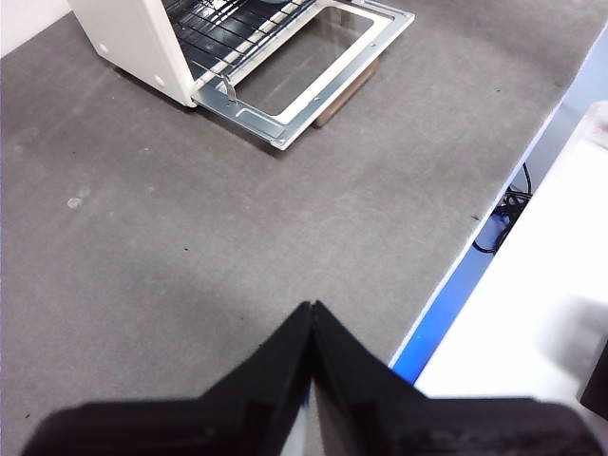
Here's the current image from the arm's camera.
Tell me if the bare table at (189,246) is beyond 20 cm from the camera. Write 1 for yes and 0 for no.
1
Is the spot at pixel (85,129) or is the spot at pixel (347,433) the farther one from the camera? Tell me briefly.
That would be the spot at pixel (85,129).
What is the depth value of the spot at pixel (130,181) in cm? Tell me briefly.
Around 55.0 cm.
